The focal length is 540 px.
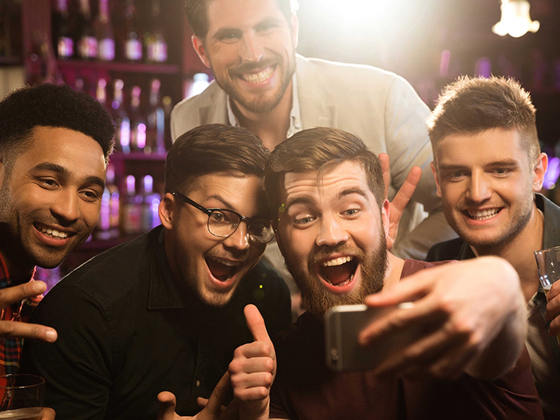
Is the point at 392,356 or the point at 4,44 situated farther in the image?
the point at 4,44

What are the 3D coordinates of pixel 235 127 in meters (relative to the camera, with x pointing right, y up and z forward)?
(-0.13, 0.25, 1.60)

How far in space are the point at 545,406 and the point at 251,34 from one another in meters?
1.35

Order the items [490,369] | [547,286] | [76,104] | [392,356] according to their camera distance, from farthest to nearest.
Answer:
[76,104], [547,286], [490,369], [392,356]

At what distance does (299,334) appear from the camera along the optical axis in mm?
1482

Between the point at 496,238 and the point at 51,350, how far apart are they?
3.95ft

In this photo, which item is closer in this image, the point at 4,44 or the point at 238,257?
the point at 238,257

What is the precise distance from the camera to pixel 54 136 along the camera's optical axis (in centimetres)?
150

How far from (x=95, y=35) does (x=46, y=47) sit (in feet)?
0.97

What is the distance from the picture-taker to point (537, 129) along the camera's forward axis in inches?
109

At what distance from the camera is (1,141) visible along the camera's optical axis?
5.05 feet

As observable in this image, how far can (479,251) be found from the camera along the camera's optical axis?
1.54 metres

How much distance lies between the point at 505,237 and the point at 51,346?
1234 mm

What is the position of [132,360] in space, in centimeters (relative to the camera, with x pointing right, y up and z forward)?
(-40, -41, 145)

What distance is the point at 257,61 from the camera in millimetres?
1679

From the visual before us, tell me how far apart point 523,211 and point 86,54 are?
228cm

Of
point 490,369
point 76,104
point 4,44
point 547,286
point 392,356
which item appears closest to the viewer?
point 392,356

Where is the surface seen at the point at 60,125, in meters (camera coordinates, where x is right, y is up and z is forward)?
(-0.63, 0.24, 1.52)

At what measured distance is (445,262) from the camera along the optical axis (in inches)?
59.0

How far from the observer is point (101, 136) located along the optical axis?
1598 mm

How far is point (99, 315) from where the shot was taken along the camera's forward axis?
142cm

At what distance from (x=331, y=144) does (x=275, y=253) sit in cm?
55

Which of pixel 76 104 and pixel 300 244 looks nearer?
pixel 300 244
